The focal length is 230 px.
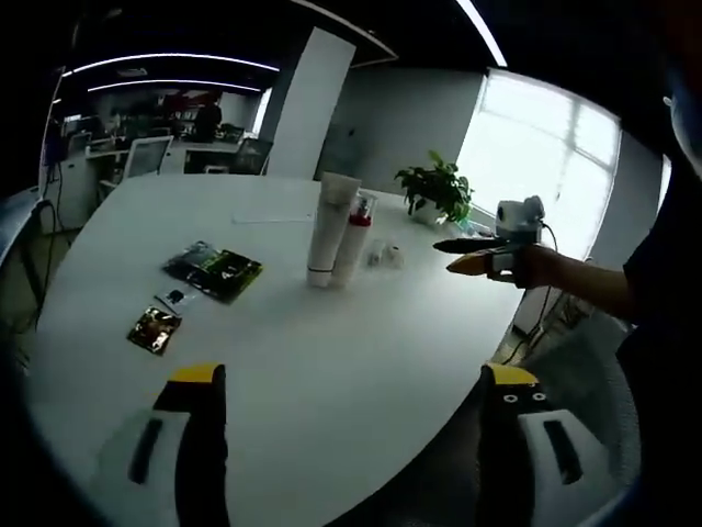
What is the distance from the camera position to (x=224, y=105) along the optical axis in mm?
3955

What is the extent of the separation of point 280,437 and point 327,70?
11.215ft

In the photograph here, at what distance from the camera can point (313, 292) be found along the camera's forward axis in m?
0.37

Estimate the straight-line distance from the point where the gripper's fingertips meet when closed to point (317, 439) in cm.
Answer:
12.7

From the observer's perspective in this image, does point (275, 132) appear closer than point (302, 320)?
No

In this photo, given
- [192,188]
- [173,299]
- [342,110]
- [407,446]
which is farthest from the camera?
[342,110]

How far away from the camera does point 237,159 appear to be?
193.0cm

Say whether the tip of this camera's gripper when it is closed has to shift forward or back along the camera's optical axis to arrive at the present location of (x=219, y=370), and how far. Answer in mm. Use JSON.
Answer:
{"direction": "back", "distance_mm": 33}

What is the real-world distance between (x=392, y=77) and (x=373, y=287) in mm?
3637

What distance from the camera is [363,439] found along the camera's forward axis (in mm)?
181

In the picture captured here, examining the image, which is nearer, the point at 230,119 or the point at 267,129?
the point at 267,129

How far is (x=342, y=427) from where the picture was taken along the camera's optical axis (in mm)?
189

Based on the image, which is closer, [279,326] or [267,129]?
[279,326]

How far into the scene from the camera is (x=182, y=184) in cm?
64.6

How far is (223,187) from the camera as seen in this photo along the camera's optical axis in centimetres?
73.3

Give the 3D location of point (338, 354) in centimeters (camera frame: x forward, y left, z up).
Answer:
(27.5, 2.2, -11.3)

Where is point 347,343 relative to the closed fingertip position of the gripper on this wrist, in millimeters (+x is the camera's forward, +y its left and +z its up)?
(172, 9, -55)

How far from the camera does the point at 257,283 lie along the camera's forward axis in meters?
0.34

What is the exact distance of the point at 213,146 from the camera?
200.2cm

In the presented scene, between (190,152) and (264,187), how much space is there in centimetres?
167.4

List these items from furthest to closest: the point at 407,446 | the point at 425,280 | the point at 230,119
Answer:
the point at 230,119 > the point at 425,280 > the point at 407,446

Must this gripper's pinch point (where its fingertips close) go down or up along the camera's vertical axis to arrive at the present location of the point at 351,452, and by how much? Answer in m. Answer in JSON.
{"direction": "down", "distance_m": 0.128}

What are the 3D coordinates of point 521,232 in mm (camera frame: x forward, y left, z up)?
(275, -244, 47)

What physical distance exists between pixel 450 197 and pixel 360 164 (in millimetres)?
2593

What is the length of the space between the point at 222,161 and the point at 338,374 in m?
2.45

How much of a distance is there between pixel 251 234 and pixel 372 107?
3459 millimetres

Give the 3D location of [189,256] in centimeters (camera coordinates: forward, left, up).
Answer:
(33.4, 29.4, 1.3)
